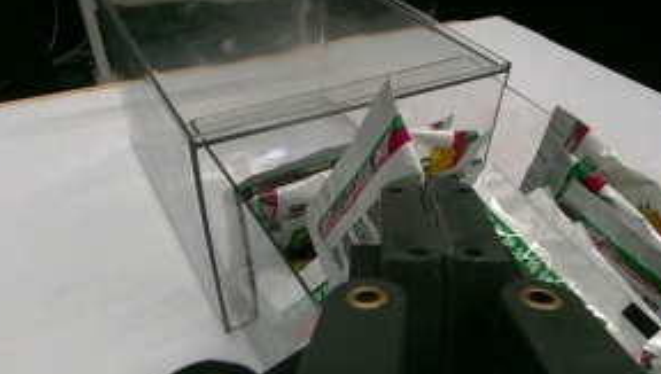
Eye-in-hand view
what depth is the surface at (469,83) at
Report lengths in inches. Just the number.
9.0
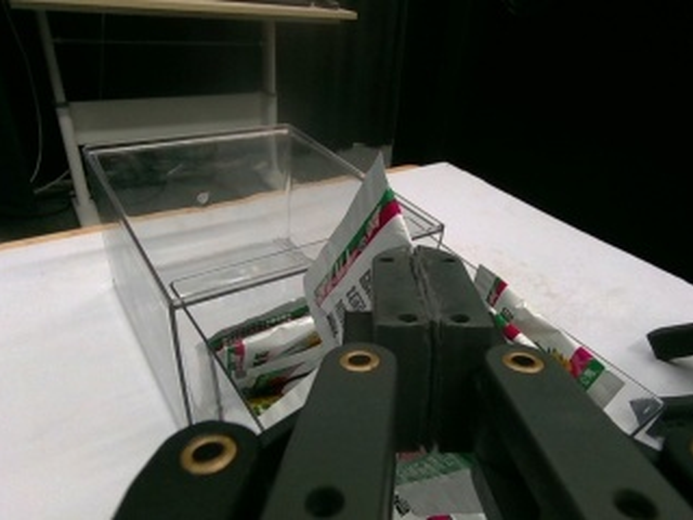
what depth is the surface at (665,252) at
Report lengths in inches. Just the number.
39.8
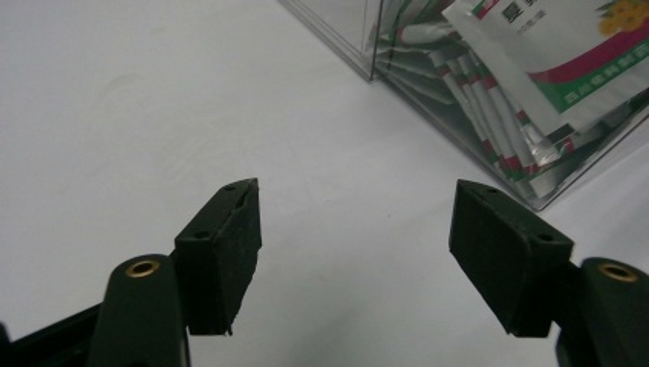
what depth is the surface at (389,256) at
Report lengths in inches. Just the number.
6.2
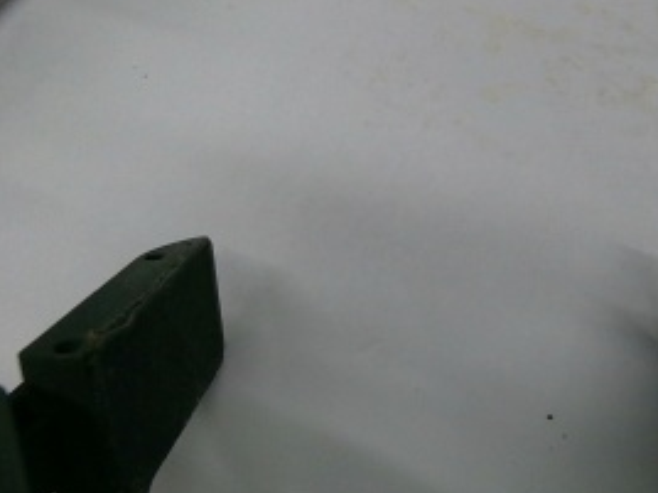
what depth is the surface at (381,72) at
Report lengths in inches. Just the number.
5.4
